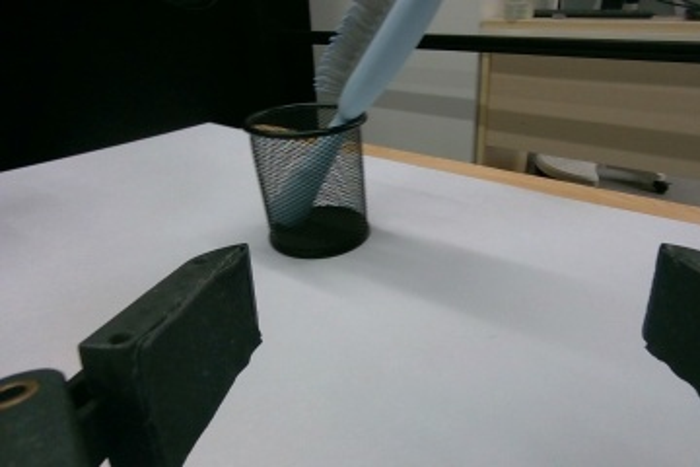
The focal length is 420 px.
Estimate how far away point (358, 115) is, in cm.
29.1
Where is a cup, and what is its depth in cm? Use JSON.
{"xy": [308, 152], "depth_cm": 28.0}
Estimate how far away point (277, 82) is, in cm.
155.3
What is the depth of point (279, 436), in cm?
18.7
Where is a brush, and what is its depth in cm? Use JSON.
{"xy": [364, 86], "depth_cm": 26.0}
